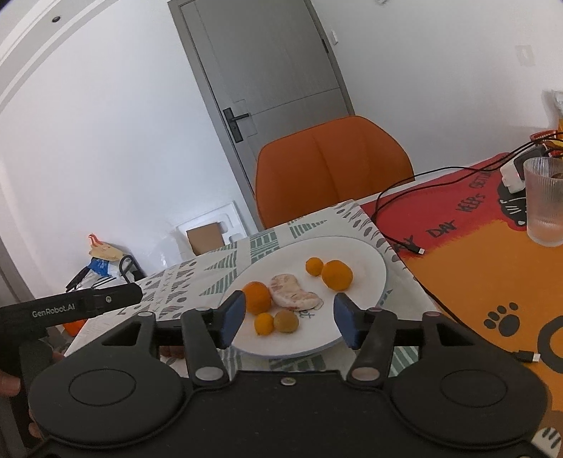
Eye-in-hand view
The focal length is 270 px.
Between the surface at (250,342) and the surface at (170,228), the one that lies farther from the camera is the surface at (170,228).
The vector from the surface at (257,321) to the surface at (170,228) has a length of 170 centimeters.
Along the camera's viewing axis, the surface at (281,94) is 154 centimeters out.
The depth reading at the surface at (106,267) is 163 centimeters.
